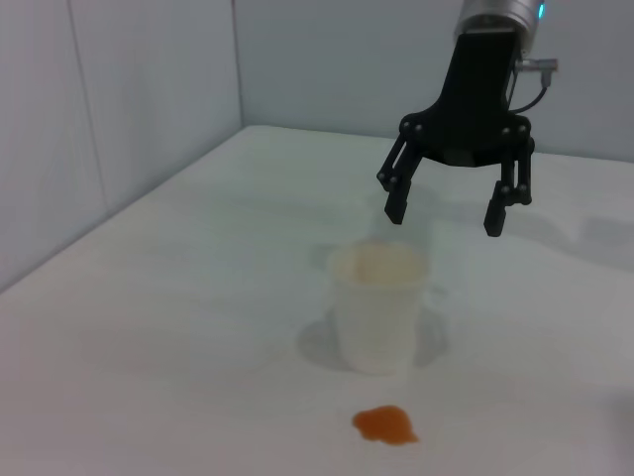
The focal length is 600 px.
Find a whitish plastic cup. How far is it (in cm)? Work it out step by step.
Location: (362, 321)
Edge pixels: (376, 242), (376, 373)
Size in pixels = 373 − 242 = 131 px
Actual size ≈ 9.8 cm
Distance = focal length × actual size ÷ size in pixels = 600 × 9.8 ÷ 131 = 44.9 cm
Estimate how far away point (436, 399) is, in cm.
42.2
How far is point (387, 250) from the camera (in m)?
0.463
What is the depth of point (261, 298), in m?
0.533
